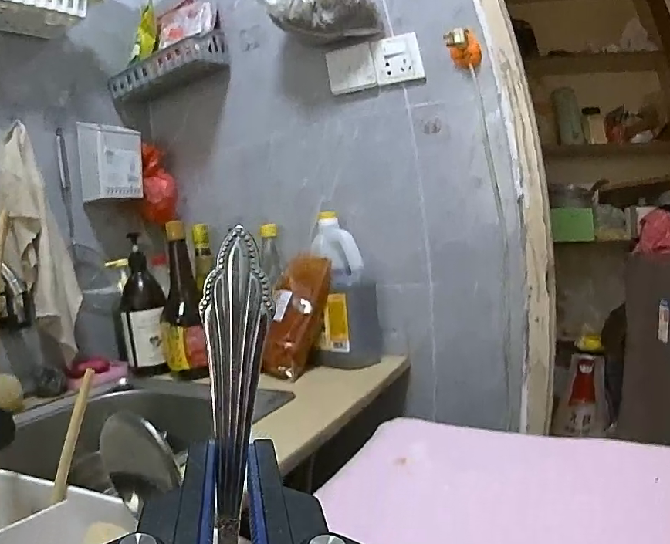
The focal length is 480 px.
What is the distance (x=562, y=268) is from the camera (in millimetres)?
1826

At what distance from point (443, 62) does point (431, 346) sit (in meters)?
0.48

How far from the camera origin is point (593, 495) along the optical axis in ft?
1.01

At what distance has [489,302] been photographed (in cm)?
75.1

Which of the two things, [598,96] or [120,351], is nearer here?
[120,351]

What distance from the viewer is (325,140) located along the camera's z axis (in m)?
0.84

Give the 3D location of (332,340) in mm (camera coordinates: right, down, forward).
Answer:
(-4, 109, 756)

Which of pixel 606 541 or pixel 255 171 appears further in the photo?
pixel 255 171

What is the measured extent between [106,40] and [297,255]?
659 millimetres

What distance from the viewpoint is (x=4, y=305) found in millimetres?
654

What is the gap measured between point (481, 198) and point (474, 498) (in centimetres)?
51.6

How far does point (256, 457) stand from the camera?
0.11 meters

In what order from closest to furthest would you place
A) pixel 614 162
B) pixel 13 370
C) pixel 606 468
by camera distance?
pixel 606 468 → pixel 13 370 → pixel 614 162

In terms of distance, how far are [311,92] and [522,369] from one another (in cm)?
60.2

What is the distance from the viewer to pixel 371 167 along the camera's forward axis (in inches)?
31.85

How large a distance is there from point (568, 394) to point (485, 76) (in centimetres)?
127.5

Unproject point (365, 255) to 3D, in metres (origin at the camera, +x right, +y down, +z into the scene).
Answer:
(0.054, -0.030, 0.829)

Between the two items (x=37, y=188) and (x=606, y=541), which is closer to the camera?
(x=606, y=541)

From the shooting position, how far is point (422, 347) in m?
0.80

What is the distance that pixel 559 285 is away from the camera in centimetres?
183.7

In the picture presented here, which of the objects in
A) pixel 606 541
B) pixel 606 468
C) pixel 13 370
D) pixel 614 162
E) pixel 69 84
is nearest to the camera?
pixel 606 541

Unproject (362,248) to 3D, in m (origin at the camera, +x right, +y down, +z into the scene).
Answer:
(0.048, -0.042, 0.832)

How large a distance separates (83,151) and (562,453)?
90.5 cm
